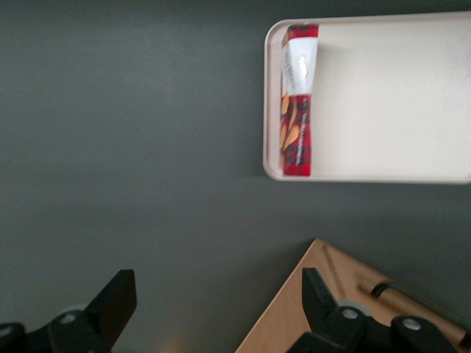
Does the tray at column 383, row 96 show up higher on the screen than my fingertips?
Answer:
yes
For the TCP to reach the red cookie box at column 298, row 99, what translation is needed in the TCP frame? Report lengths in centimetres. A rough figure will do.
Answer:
right 10, up 12 and forward 26
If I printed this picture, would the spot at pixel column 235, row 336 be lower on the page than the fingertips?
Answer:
yes
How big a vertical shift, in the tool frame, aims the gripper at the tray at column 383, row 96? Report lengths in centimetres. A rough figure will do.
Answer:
up 14
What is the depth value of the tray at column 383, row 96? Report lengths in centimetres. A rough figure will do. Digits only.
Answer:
47
